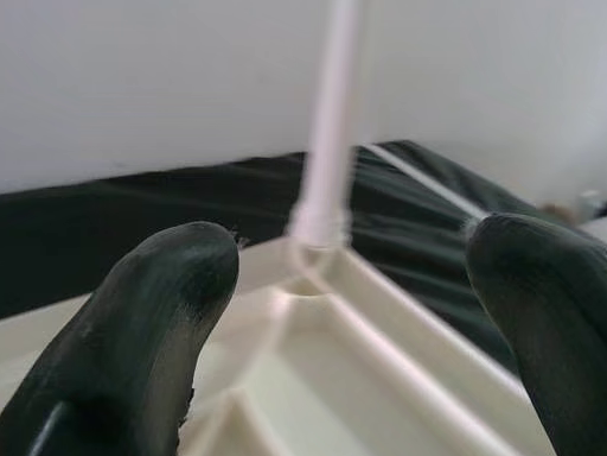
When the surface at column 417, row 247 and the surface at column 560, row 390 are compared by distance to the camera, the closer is the surface at column 560, row 390.
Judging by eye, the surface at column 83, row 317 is 6.5 cm from the camera.
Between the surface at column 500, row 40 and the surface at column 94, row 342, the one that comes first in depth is the surface at column 94, row 342.
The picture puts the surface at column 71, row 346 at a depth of 6.2 cm.
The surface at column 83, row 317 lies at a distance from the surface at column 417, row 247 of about 50.2 cm.
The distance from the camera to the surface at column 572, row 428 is 7.0 cm.
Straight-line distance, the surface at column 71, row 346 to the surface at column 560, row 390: 6.9 cm.
